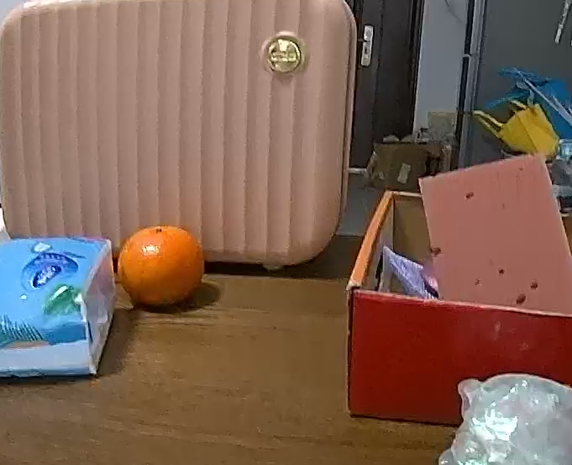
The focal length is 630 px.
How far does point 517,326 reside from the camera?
0.28m

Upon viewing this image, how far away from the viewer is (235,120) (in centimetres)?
48.2

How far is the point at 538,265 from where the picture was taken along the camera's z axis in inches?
11.48

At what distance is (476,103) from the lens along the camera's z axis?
290.2cm

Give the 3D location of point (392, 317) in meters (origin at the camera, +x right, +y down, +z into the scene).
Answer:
(0.050, 0.040, 0.290)

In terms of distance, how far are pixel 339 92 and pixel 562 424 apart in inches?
12.78

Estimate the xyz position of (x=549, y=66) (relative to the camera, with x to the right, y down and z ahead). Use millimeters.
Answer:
(1235, -855, 2816)

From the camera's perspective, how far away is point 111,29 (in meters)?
0.47

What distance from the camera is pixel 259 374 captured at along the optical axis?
1.185 ft

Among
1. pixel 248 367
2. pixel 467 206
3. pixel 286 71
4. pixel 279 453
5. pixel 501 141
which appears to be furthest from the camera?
pixel 501 141

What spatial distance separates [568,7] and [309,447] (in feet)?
9.87

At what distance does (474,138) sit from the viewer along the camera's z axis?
2.96 meters

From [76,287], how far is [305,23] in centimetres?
24.8

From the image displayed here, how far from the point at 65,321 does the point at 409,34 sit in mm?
4625

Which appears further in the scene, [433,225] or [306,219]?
[306,219]

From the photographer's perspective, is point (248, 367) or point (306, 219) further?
point (306, 219)

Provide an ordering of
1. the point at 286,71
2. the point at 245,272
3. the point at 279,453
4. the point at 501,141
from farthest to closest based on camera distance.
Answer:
the point at 501,141 → the point at 245,272 → the point at 286,71 → the point at 279,453

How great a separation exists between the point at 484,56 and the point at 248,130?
105.37 inches

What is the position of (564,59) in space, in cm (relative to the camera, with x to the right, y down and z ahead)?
(130.4, -89.8, 278.6)

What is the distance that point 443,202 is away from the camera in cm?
32.9

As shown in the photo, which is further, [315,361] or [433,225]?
[315,361]

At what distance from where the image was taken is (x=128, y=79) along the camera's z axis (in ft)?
1.58

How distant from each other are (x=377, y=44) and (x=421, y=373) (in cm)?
462.9
